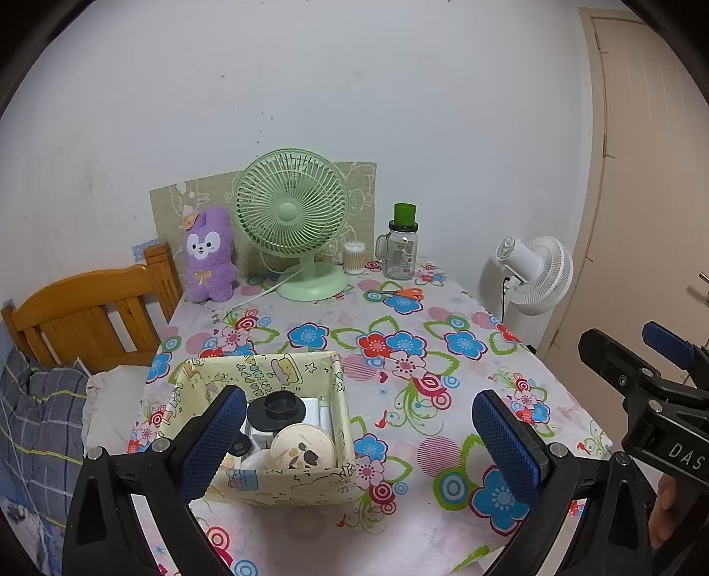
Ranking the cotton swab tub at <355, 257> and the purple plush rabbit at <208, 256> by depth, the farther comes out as the cotton swab tub.
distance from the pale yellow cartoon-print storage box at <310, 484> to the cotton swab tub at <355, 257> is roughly 56.7 cm
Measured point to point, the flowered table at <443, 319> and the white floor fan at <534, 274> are 47.6 cm apart.
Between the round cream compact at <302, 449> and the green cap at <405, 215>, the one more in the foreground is the round cream compact.
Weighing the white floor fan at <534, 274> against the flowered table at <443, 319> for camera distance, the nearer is the flowered table.
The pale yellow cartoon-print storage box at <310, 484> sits 19.2 cm from the camera.
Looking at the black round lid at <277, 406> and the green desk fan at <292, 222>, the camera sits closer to the black round lid.
